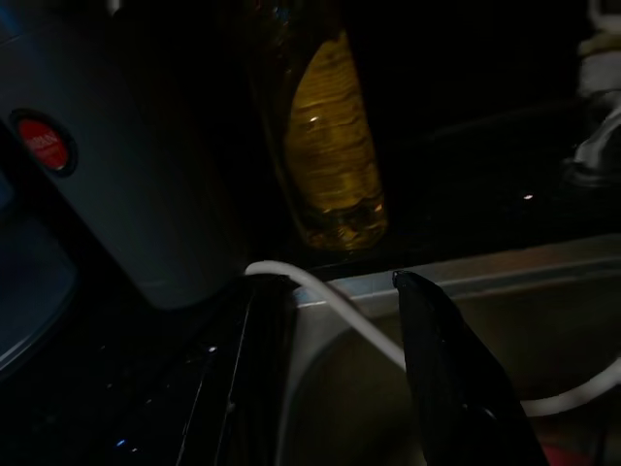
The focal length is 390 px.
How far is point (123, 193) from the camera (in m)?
0.264
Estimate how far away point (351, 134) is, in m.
0.289
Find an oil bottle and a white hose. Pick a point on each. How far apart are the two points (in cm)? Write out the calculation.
Oil bottle: pixel (298, 60), depth ≈ 27.0 cm
White hose: pixel (546, 407), depth ≈ 27.7 cm
Gap in the image plane ≈ 30.7 cm
Depth gap = 27.7 - 27.0 = 0.7 cm
Total distance = √(gap in the image plane² + depth gap²) = √(30.7² + 0.7²) = 30.7 cm
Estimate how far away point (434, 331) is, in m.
0.079
